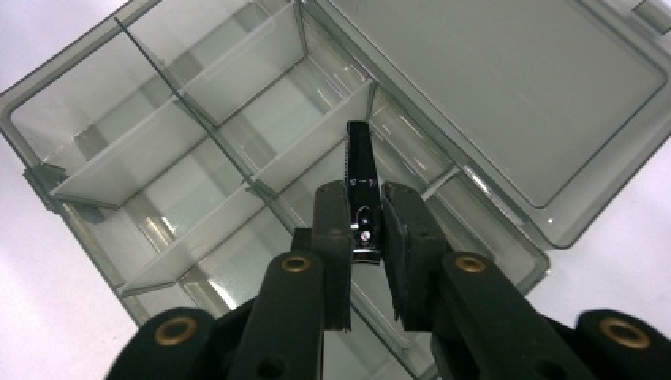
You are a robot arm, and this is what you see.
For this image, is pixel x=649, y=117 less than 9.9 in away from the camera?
Yes.
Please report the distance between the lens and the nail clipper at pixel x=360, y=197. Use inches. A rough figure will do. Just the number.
4
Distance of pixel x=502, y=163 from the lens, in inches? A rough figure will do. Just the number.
7
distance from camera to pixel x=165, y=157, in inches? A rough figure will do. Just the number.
7
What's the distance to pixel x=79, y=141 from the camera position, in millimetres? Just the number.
180
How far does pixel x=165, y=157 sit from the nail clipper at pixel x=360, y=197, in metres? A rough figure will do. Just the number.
0.12
